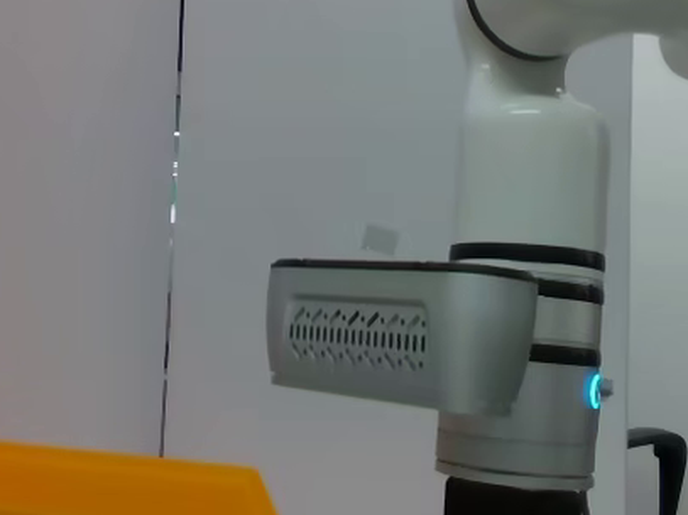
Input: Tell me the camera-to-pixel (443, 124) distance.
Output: Approx. 83.9 centimetres.
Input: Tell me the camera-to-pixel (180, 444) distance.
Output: Approx. 90.0 centimetres.
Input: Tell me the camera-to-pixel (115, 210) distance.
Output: Approx. 83.7 centimetres.
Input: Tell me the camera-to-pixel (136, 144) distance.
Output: Approx. 86.0 centimetres.
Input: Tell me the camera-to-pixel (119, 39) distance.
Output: Approx. 83.6 centimetres.
